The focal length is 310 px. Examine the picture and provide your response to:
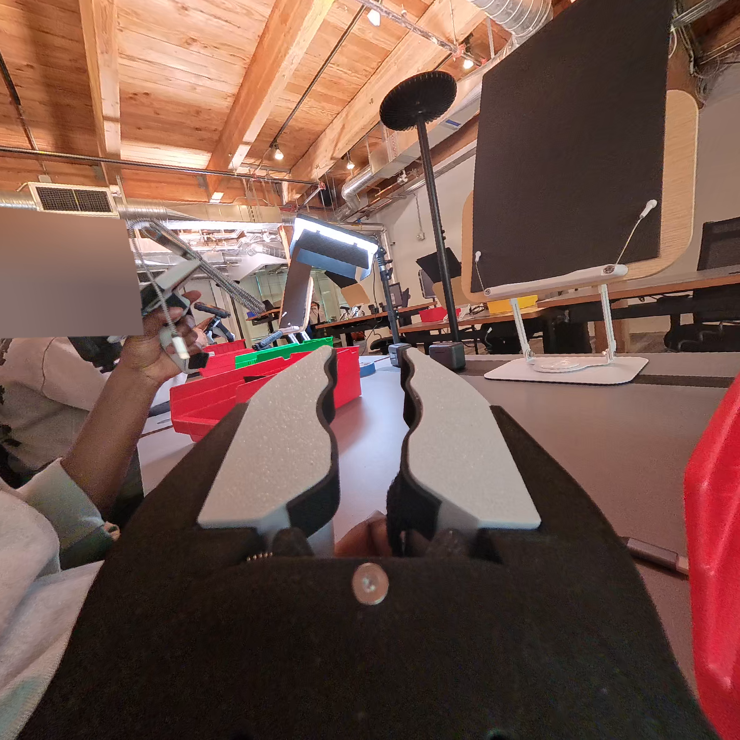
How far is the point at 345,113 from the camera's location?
391.3cm

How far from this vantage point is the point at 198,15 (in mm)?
2497

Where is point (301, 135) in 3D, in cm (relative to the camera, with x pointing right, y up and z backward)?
(-95.0, 326.2, -431.1)

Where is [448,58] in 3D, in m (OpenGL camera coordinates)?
(0.819, 3.250, -3.242)

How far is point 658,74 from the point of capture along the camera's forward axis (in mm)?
405

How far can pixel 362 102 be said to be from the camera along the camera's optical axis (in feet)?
12.008

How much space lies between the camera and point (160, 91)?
3139mm

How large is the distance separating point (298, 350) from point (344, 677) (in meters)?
0.995

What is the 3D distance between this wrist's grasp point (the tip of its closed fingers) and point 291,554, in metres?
0.098

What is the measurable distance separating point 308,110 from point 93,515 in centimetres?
487.5

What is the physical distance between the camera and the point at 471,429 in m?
0.085

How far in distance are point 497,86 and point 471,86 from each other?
324.4 centimetres

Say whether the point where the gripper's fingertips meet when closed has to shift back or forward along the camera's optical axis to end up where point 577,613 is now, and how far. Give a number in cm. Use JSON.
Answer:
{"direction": "back", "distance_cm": 9.5}

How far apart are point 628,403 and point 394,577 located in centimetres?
45.0

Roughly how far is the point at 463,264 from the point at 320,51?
381.5 centimetres

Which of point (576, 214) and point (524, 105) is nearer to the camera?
point (576, 214)

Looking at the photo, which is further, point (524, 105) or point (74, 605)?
point (524, 105)

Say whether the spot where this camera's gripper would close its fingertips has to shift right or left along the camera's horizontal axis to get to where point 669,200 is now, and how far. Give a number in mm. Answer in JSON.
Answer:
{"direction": "right", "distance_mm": 382}

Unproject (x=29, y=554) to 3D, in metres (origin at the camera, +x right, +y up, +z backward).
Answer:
(-0.225, -0.122, -0.205)

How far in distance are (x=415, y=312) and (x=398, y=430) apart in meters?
2.634

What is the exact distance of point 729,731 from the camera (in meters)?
0.088

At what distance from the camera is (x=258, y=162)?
15.349 feet

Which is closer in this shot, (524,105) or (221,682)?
(221,682)

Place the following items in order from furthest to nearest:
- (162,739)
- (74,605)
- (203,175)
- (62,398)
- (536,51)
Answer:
1. (203,175)
2. (62,398)
3. (536,51)
4. (74,605)
5. (162,739)

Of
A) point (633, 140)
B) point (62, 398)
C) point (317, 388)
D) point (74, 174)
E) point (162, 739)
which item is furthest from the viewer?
point (74, 174)

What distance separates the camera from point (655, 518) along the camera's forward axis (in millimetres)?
204

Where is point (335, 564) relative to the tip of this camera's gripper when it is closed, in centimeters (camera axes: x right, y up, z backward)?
(-0.6, -4.1, 9.2)
